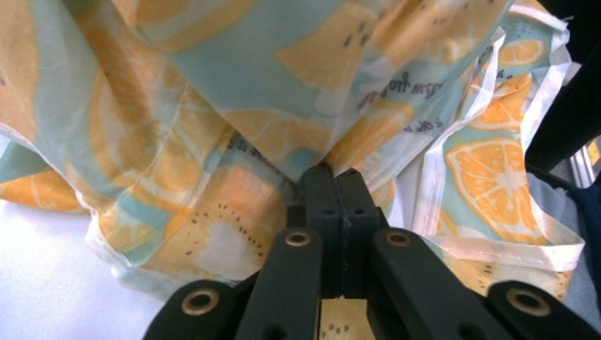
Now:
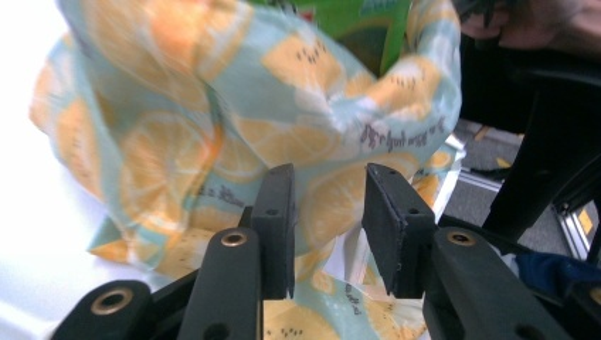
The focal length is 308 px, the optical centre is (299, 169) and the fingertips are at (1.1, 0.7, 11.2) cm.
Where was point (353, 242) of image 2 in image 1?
[413, 173]
